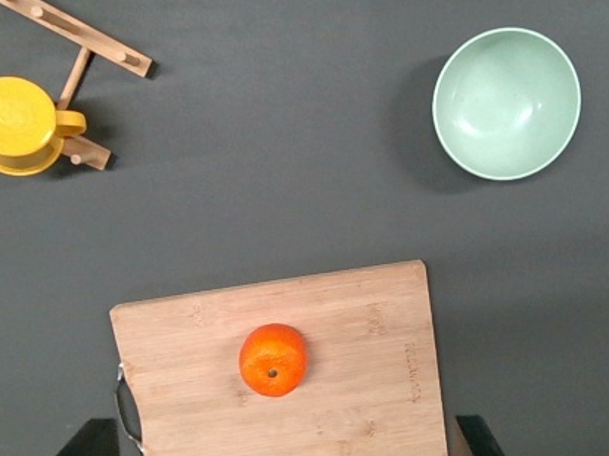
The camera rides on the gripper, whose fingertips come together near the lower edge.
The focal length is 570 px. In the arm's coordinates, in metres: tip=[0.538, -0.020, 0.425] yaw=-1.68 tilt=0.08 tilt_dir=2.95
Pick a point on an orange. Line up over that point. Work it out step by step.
Orange: at (272, 357)
Going straight down, the gripper lands at: (317, 227)
Gap right in the picture: about -0.045 m
Gap up in the picture: about -0.115 m
Picture right, in the arm's axes = (cos(yaw), sin(yaw)) = (cos(-1.68), sin(-1.68)) = (-0.109, -0.994)
Picture up, in the arm's axes = (-sin(yaw), cos(yaw)) = (0.994, -0.109)
Move = gap right * picture right + gap up * picture up = -0.045 * (-0.109, -0.994) + (-0.115) * (0.994, -0.109) = (-0.109, 0.057) m
Goal = tip + move = (0.538, -0.020) + (-0.109, 0.057) = (0.429, 0.037) m
Length of the move = sqrt((-0.109)^2 + 0.057^2) = 0.123 m
Lined up before moving (within 0.02 m)? 0.123 >= 0.02, so no
